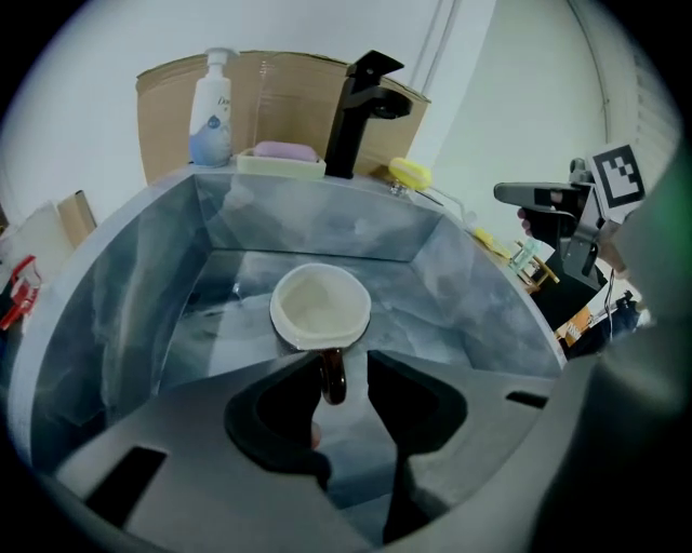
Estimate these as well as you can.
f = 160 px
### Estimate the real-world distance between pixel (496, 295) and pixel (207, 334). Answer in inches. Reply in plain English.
Around 14.7 inches, point to point.

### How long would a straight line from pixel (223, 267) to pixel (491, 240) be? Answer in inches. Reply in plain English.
17.5 inches

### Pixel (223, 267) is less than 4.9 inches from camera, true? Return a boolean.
False

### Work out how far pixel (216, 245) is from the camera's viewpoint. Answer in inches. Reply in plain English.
9.2 inches or so.

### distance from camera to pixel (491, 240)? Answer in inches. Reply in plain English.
Maybe 8.8 inches.

